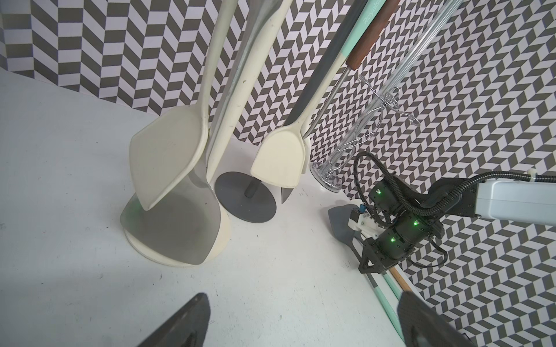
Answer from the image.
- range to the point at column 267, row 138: 31 centimeters
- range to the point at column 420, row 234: 36 centimeters
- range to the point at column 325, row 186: 71 centimeters
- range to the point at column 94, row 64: 34 centimeters
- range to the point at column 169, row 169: 18 centimeters
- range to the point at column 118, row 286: 21 centimeters
